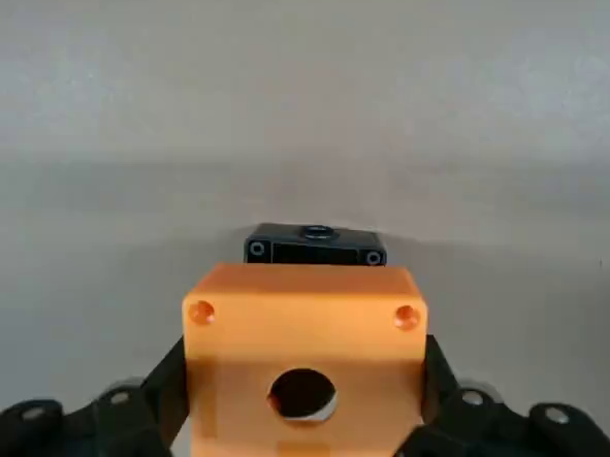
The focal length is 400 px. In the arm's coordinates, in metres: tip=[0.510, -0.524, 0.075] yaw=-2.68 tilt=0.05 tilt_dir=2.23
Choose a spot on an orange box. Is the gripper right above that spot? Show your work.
Orange box: pixel (260, 322)
Going straight down, the gripper lands at: (310, 344)
Error right in the image: about -0.013 m
Error up in the image: about 0.022 m
Image right, in the arm's axes = (cos(yaw), sin(yaw)) = (cos(-2.68), sin(-2.68)) = (-0.895, -0.445)
Image up, in the arm's axes = (-sin(yaw), cos(yaw)) = (0.445, -0.895)
Move = error right * image right + error up * image up = -0.013 * (-0.895, -0.445) + 0.022 * (0.445, -0.895) = (0.021, -0.014) m
New position = tip + move = (0.510, -0.524) + (0.021, -0.014) = (0.531, -0.538) m
Distance to move = sqrt(0.021^2 + (-0.014)^2) = 0.025 m
Lined up (within 0.02 m)? 0.025 >= 0.02, so no
